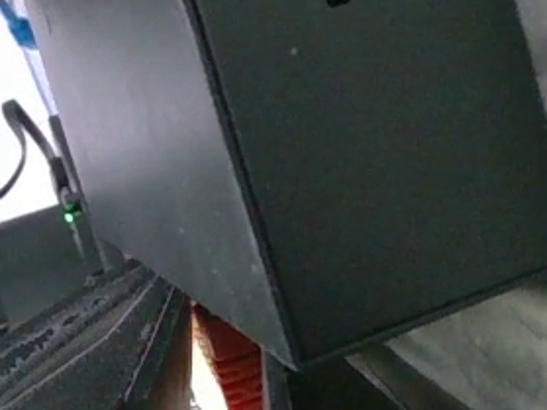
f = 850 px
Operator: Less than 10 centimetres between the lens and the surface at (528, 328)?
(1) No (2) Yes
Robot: (2) Yes
